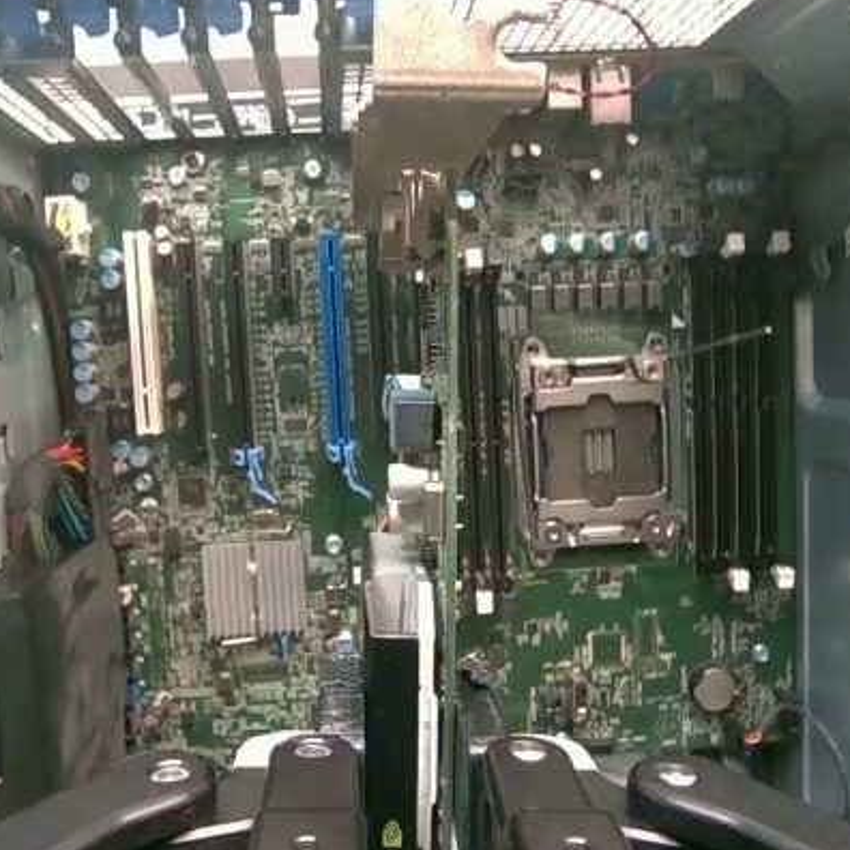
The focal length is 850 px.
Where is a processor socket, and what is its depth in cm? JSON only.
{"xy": [597, 466], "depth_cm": 37.9}
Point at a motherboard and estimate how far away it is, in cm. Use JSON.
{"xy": [260, 368], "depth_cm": 37.2}
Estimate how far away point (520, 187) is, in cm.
37.0
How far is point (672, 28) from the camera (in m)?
0.311
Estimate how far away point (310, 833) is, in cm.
8.5
